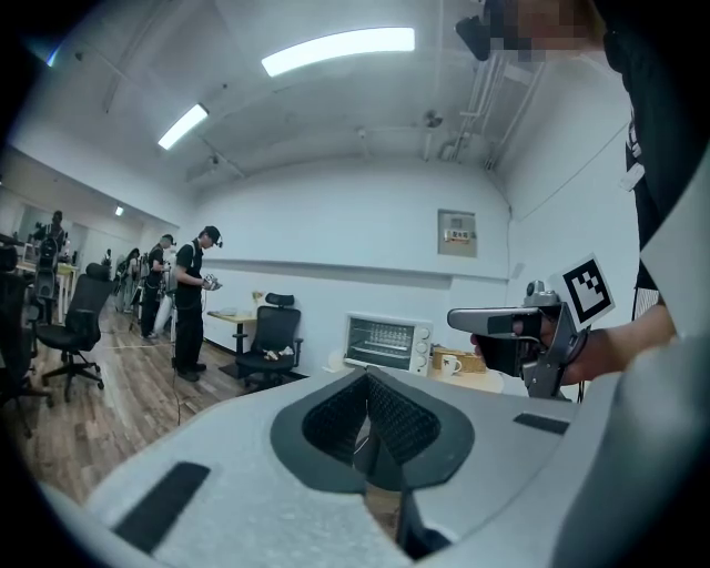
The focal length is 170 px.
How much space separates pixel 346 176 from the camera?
200.5 cm

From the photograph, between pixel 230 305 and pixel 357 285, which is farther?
pixel 230 305

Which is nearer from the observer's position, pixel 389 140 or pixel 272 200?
pixel 389 140

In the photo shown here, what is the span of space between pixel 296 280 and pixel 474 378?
2023 millimetres

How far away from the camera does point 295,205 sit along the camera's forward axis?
2099mm

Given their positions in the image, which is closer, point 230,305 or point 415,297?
point 415,297

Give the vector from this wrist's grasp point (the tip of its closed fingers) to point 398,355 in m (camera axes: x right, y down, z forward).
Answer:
(0.185, 0.296, 0.657)

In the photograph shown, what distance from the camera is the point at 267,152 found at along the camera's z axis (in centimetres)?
194.3

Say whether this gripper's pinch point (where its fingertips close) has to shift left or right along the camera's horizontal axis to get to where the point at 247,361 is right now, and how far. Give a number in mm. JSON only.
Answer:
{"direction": "left", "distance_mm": 968}

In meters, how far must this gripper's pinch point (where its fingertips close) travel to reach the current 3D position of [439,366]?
0.898

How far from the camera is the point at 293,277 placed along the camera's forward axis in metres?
2.079

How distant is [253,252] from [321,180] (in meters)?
1.395

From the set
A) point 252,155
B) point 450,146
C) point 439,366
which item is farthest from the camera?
point 252,155

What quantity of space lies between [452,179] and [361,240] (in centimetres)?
140.1

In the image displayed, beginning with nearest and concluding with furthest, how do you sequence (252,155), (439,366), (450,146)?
(439,366) < (450,146) < (252,155)

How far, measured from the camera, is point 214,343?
227.6cm

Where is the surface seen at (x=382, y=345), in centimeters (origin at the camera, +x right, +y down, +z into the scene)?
(13.8, 37.0, 96.4)

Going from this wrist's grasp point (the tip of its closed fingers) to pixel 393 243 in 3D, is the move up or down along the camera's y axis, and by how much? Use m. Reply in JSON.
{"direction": "up", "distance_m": 0.496}

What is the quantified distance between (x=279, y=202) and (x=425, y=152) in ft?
6.898

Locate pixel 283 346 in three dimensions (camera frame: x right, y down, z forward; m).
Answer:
(-0.836, 0.696, 1.699)

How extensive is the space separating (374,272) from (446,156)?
1.808 metres

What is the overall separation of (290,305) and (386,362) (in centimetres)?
160.8

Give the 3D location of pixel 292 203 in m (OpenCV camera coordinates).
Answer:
(-0.930, -1.121, 2.116)

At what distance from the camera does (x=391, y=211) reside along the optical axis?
6.019ft

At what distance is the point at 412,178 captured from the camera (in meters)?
1.835

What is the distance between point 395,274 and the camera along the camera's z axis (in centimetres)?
186.6

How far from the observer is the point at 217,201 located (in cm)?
251.4
